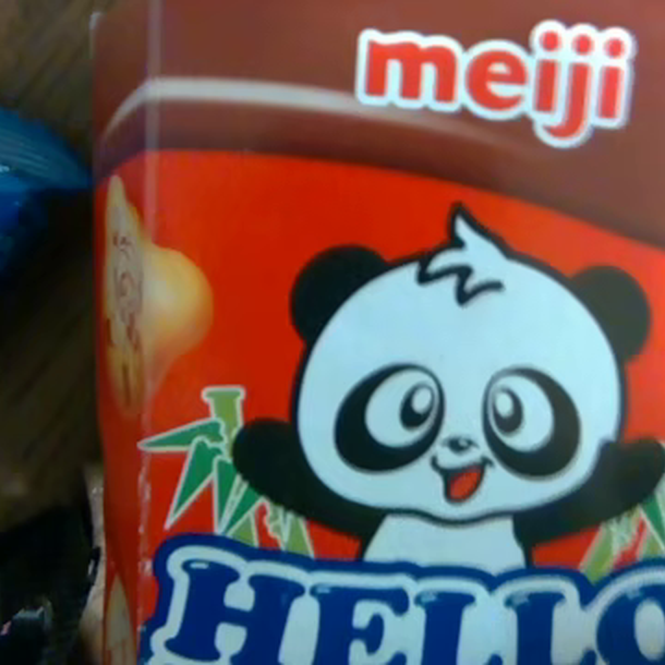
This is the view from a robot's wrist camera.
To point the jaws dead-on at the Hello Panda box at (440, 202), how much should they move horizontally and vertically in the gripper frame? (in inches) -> The horizontal and vertical correction to target the Hello Panda box is 0.3 in right and 2.3 in up.
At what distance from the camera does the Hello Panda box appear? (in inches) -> The distance between the lens and the Hello Panda box is 2.0 in.
